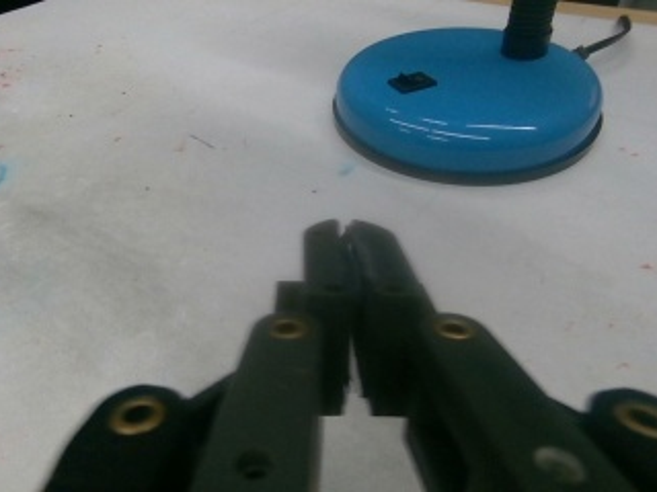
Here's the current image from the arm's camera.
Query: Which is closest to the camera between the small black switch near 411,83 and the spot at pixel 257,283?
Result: The spot at pixel 257,283.
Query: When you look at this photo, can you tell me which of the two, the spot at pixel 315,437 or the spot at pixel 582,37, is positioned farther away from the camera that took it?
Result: The spot at pixel 582,37.
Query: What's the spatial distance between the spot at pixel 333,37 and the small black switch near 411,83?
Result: 153mm.
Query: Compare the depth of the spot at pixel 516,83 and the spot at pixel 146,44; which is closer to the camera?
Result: The spot at pixel 516,83.
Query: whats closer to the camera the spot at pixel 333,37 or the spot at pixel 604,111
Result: The spot at pixel 604,111.
